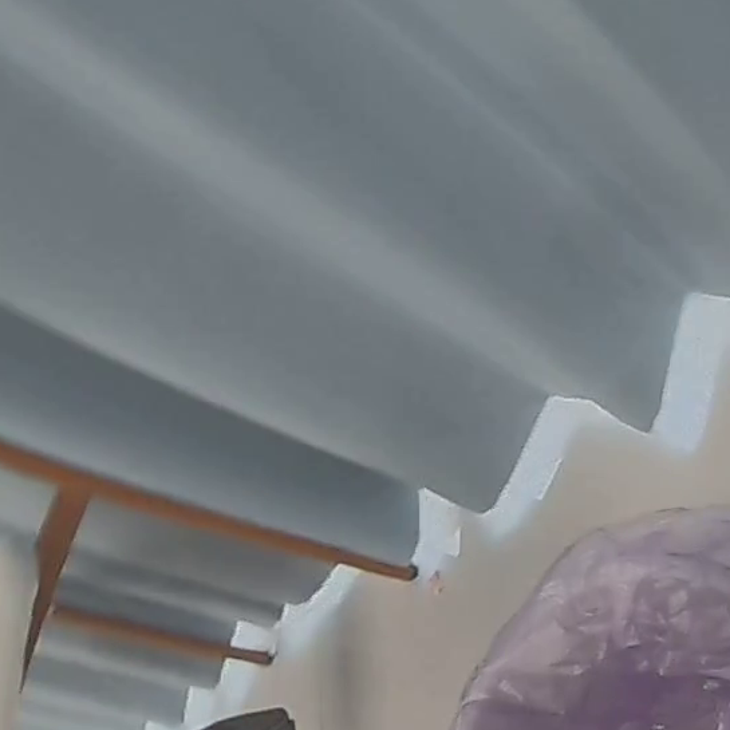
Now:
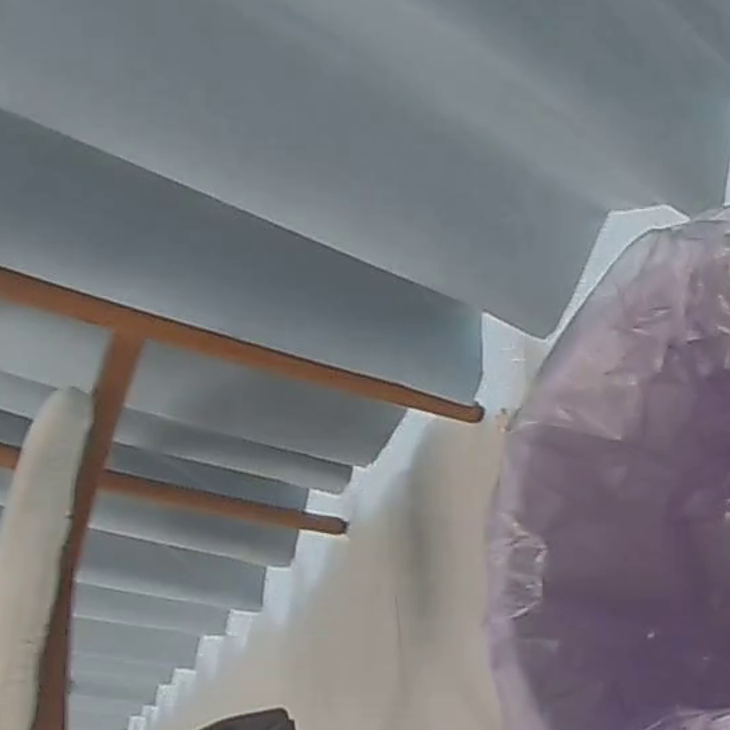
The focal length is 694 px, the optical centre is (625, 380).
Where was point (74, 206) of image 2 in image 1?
[25, 364]
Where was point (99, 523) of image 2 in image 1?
[35, 653]
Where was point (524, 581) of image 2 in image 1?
out of view
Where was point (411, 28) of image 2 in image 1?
[375, 258]
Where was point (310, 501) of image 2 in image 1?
[236, 633]
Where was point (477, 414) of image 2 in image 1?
[411, 573]
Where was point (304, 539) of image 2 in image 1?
[229, 667]
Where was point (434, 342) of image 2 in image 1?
[373, 513]
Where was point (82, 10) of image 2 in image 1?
[47, 191]
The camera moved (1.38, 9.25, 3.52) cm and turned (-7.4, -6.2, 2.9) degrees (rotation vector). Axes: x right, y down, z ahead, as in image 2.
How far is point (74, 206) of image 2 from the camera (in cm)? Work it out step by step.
Match in image 1: (25, 364)
Lens distortion: too large to triangulate
Estimated depth ≈ 47.9 cm
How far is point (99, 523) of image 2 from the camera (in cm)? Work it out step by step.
Match in image 1: (35, 653)
Lens distortion: too large to triangulate
Estimated depth ≈ 77.3 cm
